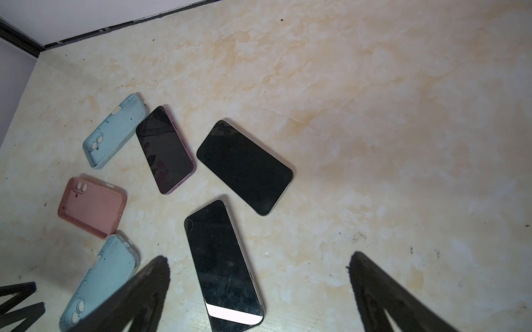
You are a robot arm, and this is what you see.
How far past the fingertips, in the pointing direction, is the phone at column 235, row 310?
Around 6.2 cm
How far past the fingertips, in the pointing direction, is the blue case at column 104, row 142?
Around 28.8 cm
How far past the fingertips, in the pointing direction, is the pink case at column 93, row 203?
Around 21.2 cm
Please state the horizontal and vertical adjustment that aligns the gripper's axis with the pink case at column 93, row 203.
Left by 29.9 cm and down by 13.7 cm
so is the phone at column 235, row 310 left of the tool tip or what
Yep
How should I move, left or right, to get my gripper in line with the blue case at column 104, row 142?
Left
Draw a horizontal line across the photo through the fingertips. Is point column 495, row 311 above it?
Nope
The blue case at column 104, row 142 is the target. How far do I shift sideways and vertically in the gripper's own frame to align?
Left by 30.4 cm and down by 5.5 cm
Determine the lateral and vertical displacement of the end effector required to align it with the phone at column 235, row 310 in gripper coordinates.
Left by 2.5 cm and down by 16.9 cm
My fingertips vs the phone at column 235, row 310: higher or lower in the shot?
Higher
